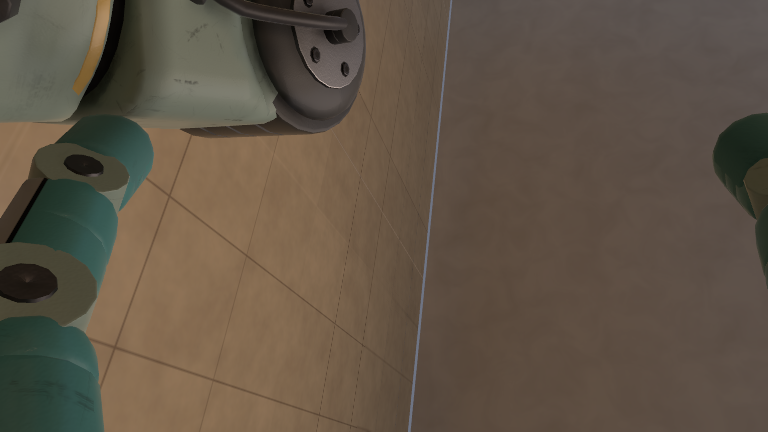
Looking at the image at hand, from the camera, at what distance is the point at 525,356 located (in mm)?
4910

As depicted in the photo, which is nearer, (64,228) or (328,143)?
(64,228)

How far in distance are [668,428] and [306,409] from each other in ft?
10.80

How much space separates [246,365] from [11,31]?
2316 millimetres

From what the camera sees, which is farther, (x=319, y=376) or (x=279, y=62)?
(x=319, y=376)

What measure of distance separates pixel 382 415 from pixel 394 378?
1.299ft

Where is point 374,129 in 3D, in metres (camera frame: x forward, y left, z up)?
(4.034, 0.076, 0.688)

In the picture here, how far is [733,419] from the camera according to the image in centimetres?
421.5

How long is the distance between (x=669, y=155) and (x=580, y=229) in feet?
4.17

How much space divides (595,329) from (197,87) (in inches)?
205.71

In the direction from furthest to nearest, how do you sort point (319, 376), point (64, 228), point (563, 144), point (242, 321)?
point (563, 144) → point (319, 376) → point (242, 321) → point (64, 228)

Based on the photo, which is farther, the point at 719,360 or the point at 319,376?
the point at 719,360

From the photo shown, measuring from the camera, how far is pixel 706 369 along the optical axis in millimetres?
4434

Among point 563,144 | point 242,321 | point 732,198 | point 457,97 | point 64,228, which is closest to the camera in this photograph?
point 64,228

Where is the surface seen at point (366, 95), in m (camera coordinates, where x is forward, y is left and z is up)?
(3.870, 0.133, 0.919)

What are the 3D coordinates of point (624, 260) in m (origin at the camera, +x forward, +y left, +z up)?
(5.064, -2.400, -0.444)

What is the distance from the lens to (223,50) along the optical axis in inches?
7.77

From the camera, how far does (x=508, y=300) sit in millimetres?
5210

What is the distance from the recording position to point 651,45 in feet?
20.18

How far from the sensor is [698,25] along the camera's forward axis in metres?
6.09

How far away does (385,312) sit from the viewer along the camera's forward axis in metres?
4.22

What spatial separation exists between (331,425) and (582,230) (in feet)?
11.31

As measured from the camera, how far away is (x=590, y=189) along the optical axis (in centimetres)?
551.6
